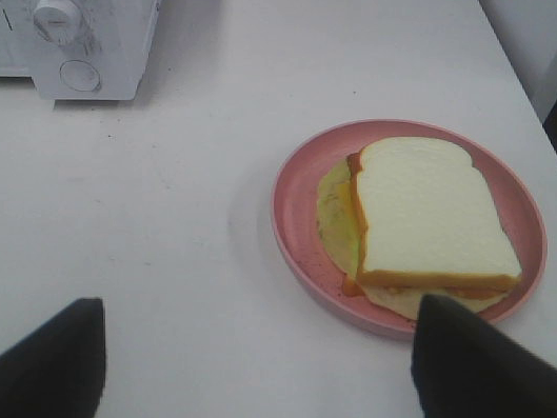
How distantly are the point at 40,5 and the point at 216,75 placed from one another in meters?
0.20

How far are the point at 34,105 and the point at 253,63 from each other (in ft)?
0.77

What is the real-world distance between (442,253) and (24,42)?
392mm

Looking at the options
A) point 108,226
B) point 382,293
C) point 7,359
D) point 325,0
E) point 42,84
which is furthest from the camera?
point 325,0

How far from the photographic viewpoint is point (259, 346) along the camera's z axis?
1.204 ft

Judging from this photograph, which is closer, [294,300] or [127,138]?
[294,300]

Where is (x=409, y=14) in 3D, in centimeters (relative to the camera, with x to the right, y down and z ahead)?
(16.0, -24.0, 65.2)

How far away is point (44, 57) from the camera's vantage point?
472 millimetres

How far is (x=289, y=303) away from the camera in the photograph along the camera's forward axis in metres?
0.39

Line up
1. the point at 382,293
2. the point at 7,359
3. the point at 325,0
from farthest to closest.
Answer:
1. the point at 325,0
2. the point at 382,293
3. the point at 7,359

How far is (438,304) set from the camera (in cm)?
11.2

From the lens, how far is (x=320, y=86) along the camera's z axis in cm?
55.8

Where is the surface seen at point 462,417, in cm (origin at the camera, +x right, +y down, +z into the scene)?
(3.4, 3.9, 10.1)

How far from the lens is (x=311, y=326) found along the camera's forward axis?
378 millimetres

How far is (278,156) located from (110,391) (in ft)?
0.81

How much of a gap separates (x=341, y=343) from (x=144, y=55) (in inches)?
13.97

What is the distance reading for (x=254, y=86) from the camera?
1.822 ft

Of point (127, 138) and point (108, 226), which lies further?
point (127, 138)

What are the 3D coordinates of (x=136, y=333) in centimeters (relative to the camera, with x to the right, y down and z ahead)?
(-10.0, 8.8, 37.1)

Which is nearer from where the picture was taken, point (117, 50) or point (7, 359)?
point (7, 359)

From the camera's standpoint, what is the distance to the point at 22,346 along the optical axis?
92 millimetres

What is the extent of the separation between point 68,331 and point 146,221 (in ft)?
1.14

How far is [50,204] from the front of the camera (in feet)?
1.46
